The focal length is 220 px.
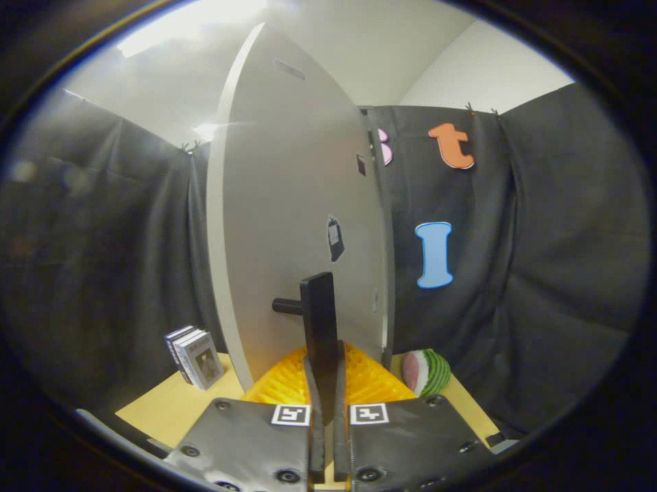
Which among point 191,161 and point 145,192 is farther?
point 191,161

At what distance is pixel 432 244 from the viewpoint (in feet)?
2.866

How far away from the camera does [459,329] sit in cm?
87.9

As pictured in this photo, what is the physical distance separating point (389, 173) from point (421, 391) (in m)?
0.973

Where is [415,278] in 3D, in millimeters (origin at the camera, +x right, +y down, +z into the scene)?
(371, 157, 904)

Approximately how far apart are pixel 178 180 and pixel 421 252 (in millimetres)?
1247

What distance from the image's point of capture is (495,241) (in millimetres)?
806

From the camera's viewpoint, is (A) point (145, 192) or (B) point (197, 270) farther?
(B) point (197, 270)

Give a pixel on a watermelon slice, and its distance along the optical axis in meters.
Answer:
(426,370), 0.599 meters

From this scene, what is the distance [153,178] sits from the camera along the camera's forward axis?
778mm

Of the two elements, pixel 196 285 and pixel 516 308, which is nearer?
pixel 516 308

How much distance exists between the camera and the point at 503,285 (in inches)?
32.23

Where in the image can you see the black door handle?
(319,321)

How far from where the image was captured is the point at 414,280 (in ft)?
2.969

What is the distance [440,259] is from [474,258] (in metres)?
0.170

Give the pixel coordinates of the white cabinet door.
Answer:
[289,225]

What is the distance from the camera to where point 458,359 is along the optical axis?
891mm

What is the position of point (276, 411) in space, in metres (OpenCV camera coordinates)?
(-0.019, 0.069, 0.059)

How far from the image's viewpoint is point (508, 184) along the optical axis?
76.8 cm

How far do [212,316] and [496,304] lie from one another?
1410 mm
